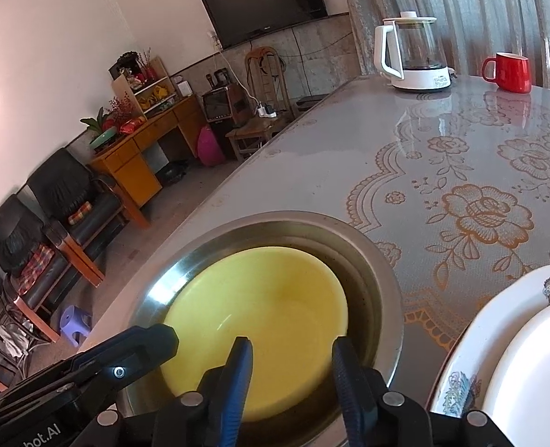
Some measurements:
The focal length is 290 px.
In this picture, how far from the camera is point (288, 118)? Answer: 214.6 centimetres.
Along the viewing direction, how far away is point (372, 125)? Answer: 41.2 centimetres.
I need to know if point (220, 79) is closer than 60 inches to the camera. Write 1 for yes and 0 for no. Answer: 0
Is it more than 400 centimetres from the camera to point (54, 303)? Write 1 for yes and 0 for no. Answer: 0
